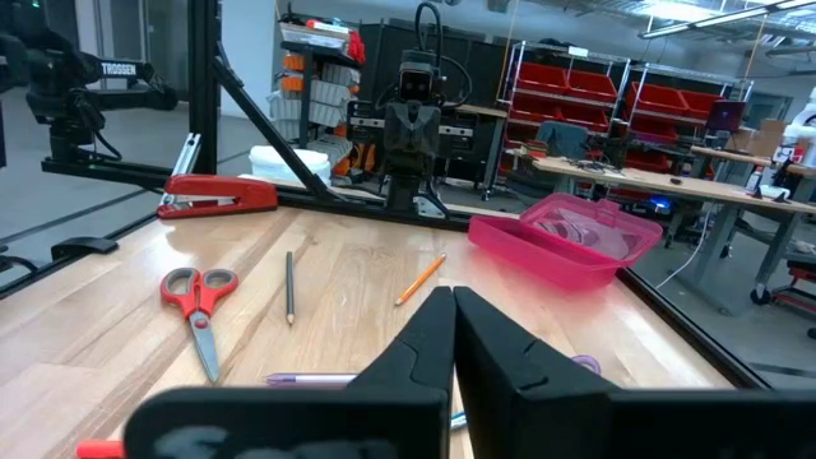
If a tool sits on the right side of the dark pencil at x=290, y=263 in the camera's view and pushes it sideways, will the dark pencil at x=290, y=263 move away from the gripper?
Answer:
yes
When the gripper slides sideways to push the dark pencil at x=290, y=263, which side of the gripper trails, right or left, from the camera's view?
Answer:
right
